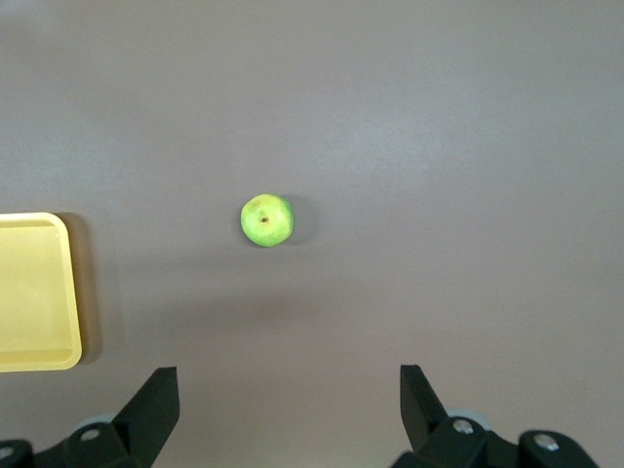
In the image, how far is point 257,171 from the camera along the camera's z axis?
60.7cm

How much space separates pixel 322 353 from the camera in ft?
2.102

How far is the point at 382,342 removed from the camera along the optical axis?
0.636m

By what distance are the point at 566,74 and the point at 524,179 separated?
17.0 centimetres

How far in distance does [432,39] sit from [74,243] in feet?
2.179

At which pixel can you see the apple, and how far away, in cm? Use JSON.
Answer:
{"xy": [264, 218], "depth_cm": 54.9}

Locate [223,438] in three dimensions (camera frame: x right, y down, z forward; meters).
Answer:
(-0.161, 0.360, 0.664)

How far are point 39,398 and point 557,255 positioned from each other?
3.025 feet

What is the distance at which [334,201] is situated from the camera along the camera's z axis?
60.9 centimetres

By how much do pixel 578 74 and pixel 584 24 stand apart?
0.233 ft

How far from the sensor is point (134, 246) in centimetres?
62.6

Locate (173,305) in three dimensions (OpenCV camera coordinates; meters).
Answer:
(-0.239, 0.119, 0.637)

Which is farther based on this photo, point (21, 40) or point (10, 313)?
point (10, 313)

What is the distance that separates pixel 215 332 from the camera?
2.102 ft

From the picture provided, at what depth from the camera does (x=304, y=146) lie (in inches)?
23.62

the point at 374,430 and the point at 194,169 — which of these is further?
the point at 374,430

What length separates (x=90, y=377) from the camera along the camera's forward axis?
25.84 inches

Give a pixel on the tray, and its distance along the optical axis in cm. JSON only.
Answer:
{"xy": [34, 292], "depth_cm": 63.3}
